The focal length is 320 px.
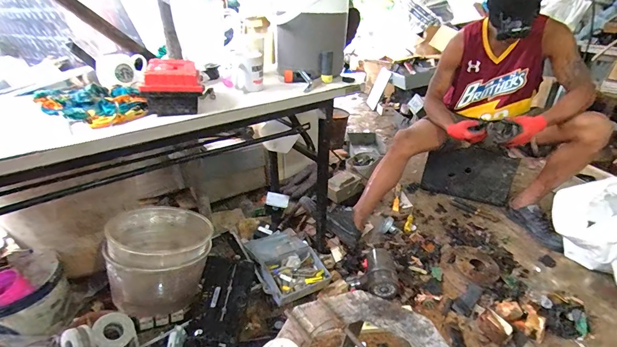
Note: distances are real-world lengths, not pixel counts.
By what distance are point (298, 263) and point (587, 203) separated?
3.769 feet

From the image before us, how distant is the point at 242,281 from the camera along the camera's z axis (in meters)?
1.028

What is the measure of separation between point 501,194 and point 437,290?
2.174 feet

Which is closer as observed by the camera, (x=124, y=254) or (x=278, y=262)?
(x=124, y=254)

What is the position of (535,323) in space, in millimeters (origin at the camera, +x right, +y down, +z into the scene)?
(724, 479, 1020)

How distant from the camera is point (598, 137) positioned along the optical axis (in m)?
1.104

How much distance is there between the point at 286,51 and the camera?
1.026 m

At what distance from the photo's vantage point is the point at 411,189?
5.510ft

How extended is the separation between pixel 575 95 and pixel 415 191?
2.461 ft

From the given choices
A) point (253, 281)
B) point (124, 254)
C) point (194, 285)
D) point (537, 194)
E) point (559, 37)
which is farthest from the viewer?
point (537, 194)

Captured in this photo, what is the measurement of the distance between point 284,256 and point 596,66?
7.907 feet

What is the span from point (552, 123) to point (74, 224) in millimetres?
1767

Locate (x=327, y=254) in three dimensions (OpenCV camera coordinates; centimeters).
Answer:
(7.6, 32.5, 127.7)

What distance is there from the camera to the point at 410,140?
4.695 ft

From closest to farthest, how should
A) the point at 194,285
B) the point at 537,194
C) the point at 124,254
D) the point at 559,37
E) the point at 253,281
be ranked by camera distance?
the point at 124,254 < the point at 194,285 < the point at 253,281 < the point at 559,37 < the point at 537,194

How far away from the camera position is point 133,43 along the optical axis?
1.032m

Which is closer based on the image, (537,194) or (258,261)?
(258,261)

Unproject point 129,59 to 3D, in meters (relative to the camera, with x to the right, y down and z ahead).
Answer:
(-0.511, -0.326, 0.915)

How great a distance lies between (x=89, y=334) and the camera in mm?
776

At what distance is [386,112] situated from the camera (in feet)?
9.143

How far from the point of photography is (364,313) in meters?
0.720

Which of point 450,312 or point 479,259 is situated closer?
point 450,312

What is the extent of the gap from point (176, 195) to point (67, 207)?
0.572 meters
